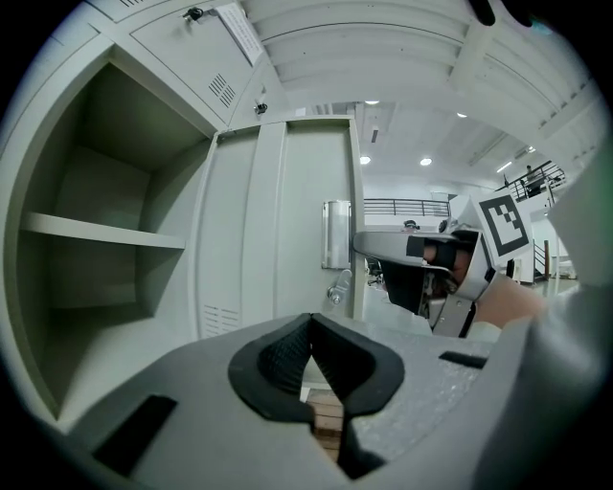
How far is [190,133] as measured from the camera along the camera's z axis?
0.212m

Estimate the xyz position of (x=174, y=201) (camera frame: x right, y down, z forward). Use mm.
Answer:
(-304, -98, 255)

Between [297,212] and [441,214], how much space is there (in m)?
7.343

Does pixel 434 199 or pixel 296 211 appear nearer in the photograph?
pixel 296 211

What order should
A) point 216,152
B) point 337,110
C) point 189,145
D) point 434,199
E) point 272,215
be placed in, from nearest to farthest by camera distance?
1. point 272,215
2. point 216,152
3. point 189,145
4. point 337,110
5. point 434,199

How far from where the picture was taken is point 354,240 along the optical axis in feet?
0.518

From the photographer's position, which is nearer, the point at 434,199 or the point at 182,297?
the point at 182,297

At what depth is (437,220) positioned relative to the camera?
479.7 centimetres

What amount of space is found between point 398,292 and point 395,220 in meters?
6.739

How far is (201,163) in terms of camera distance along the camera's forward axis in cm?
24.3

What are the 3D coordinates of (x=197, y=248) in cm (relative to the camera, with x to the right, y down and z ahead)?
(-18.0, 0.7, 20.4)

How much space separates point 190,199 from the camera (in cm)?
23.9

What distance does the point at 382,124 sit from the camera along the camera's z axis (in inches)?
134.38

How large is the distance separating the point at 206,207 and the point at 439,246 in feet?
1.058

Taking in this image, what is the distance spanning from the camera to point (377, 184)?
570.7 centimetres

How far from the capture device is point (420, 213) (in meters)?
5.153

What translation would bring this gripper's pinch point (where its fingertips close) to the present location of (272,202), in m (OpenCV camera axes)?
(-0.059, -0.113, 0.090)

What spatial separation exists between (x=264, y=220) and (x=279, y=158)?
0.101m

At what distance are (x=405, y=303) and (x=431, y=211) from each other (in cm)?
709.3

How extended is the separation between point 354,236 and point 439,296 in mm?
126

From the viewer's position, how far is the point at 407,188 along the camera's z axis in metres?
5.261

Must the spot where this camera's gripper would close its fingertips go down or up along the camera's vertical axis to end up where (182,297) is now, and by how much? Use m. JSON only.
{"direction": "down", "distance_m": 0.050}

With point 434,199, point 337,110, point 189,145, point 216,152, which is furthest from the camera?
point 434,199

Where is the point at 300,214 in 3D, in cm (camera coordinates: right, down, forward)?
(-1.1, -4.1, 20.1)

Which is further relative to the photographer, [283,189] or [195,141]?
[195,141]

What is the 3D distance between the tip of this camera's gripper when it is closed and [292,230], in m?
0.119

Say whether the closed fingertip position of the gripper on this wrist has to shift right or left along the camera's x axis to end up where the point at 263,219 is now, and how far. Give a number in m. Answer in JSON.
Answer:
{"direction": "left", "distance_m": 0.070}
